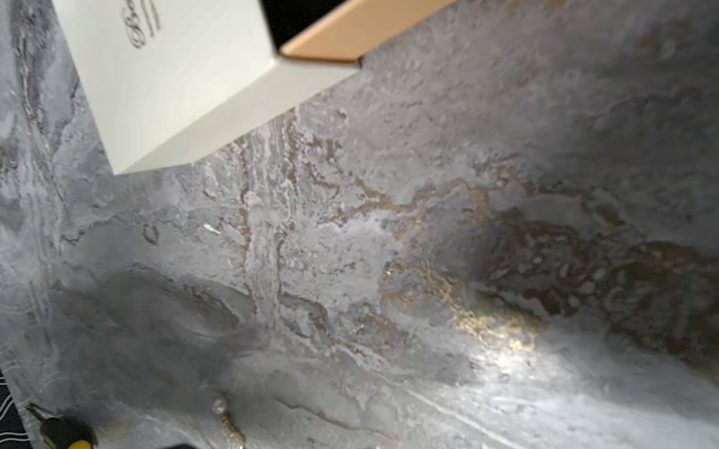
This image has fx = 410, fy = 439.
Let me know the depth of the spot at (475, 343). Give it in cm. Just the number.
12.1

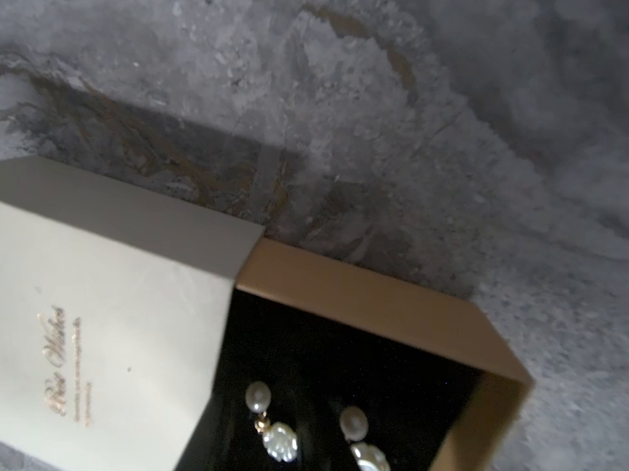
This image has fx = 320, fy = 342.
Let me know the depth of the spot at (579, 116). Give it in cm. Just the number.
9.1

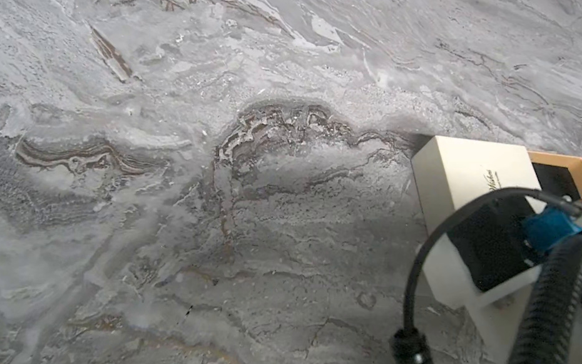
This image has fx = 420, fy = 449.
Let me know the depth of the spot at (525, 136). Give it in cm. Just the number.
41.5

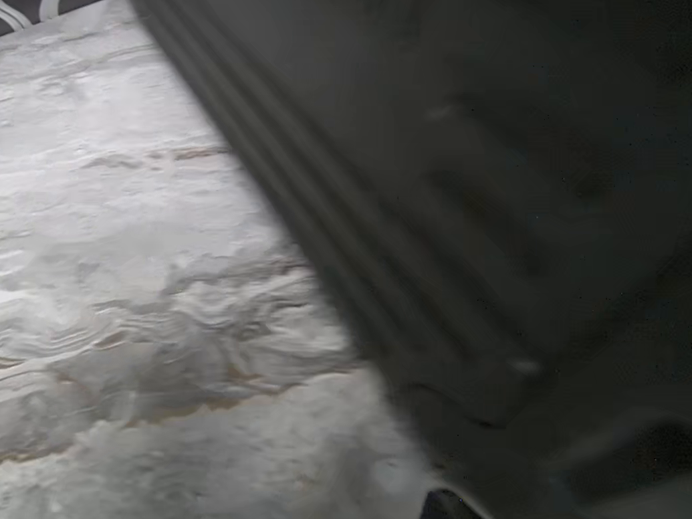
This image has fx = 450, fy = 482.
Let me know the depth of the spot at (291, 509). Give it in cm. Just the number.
14.7

